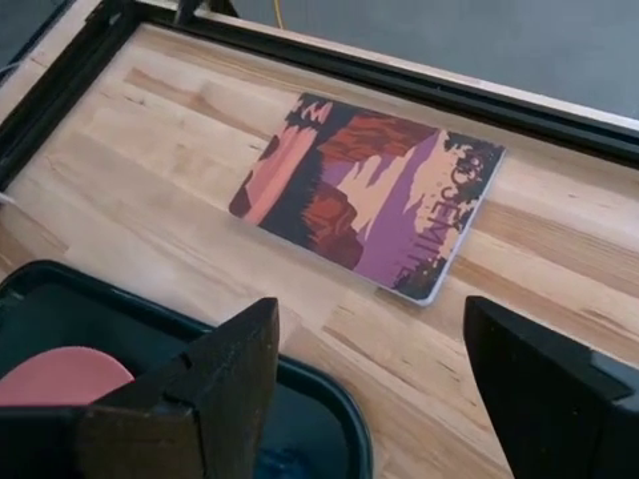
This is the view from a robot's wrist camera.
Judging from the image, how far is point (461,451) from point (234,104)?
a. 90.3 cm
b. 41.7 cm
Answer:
b
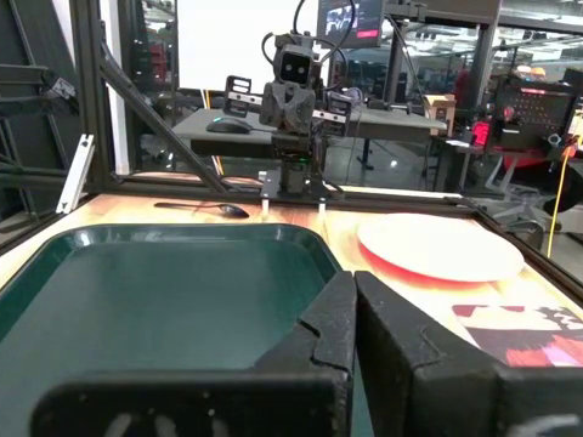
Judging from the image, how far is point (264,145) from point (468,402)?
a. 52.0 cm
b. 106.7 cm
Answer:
b
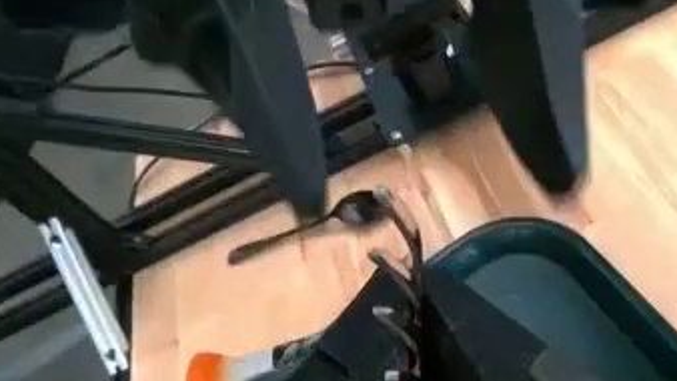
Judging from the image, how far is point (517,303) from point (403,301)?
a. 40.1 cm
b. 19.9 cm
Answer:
a
